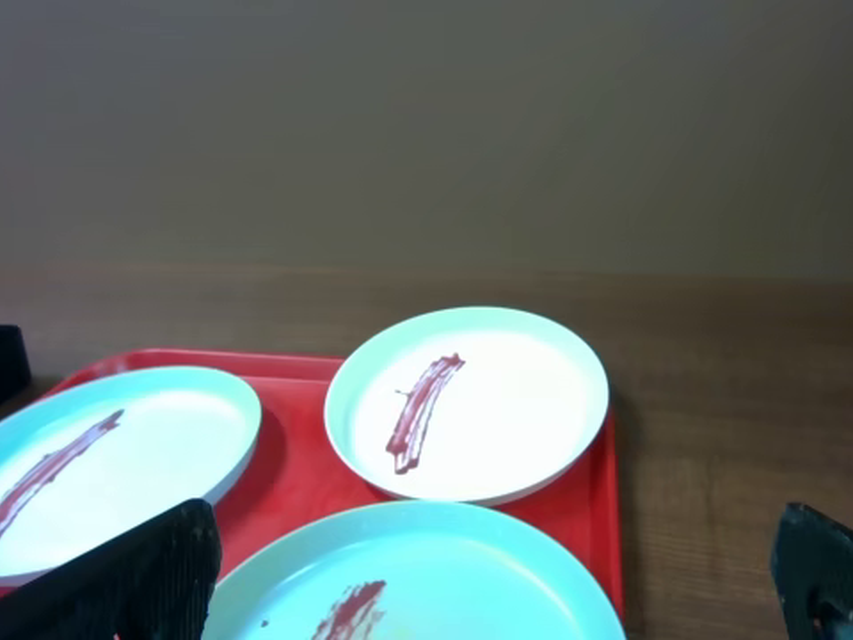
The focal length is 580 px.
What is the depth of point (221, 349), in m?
0.497
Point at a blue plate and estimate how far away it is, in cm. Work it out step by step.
Location: (400, 569)
Endpoints: (235, 570), (585, 570)
Size in pixels = 585 - 235 = 350 px
Actual size ≈ 16.0 cm
Depth = focal length * actual size / size in pixels = 580 * 16.0 / 350 = 26.5 cm
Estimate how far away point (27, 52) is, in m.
0.601
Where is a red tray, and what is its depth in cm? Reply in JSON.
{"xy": [297, 486], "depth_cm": 34.4}
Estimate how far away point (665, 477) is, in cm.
34.0
